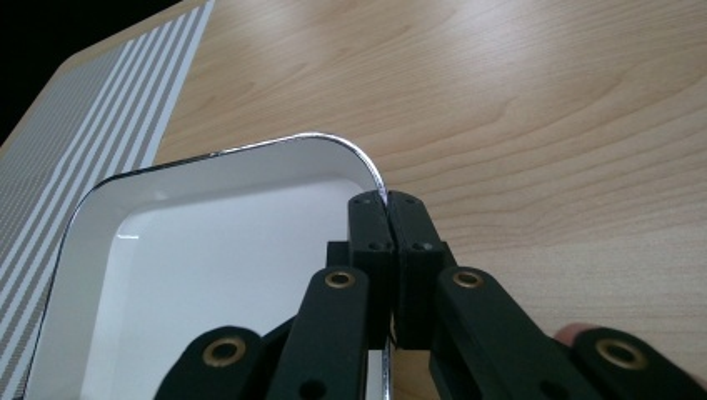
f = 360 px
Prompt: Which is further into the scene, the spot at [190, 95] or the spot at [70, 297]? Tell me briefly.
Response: The spot at [190, 95], by depth.

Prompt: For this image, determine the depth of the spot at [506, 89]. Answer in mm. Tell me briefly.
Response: Somewhere near 195 mm.

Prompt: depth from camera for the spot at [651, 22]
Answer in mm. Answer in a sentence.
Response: I'd say 180 mm.

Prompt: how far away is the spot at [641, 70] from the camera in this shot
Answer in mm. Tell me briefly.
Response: Close to 169 mm.

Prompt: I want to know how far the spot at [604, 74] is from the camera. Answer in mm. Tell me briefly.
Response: Somewhere near 176 mm.

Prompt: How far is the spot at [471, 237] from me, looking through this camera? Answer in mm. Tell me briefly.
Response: Around 161 mm.

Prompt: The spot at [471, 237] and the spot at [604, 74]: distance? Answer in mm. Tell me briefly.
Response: Somewhere around 107 mm.

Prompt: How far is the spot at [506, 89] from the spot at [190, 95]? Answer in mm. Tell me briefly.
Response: About 276 mm.

